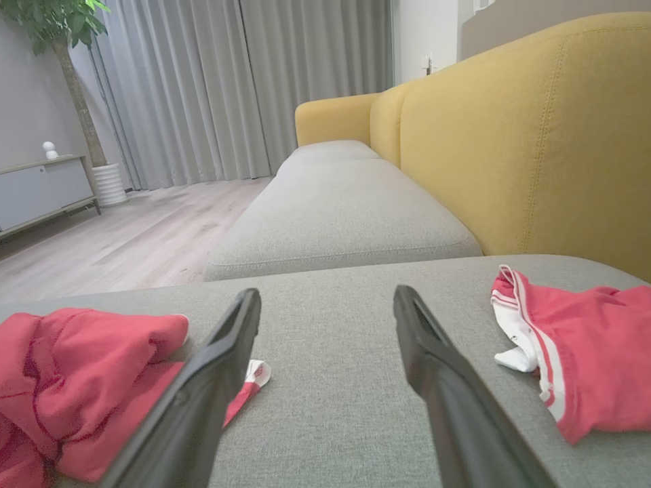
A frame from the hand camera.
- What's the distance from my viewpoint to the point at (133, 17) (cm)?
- 328.3 cm
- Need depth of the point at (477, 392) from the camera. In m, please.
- 0.066 m
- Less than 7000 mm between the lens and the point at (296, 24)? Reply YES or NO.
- YES
